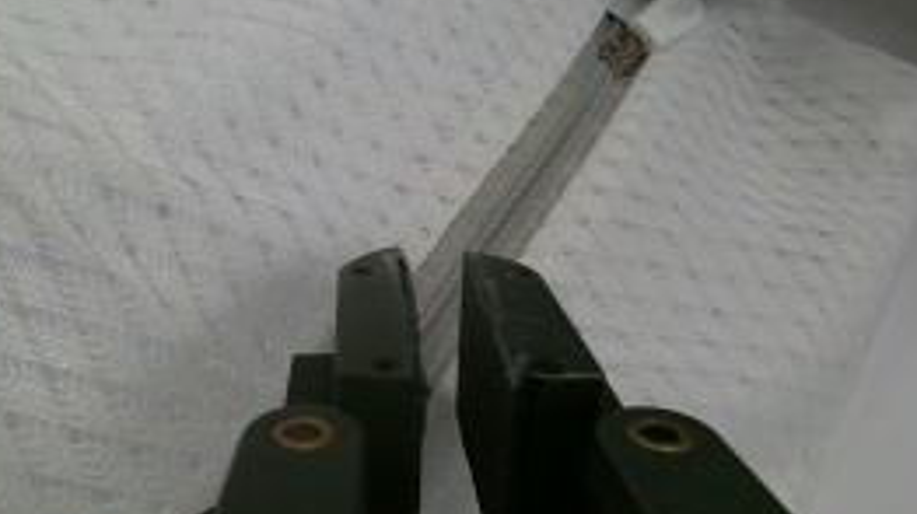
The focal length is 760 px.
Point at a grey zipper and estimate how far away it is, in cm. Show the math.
Position in the image: (498, 222)
Opposite edges: (489, 177), (545, 214)
Span in pixels = √((545 - 489)² + (214 - 177)²) = 67 px
Actual span ≈ 1.1 cm
Depth = focal length × actual span / span in pixels = 760 × 1.1 / 67 = 12.5 cm
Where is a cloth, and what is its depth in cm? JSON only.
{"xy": [29, 124], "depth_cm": 10.7}
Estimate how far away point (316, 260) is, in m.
0.113
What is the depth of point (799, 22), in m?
0.168
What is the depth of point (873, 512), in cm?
13.5
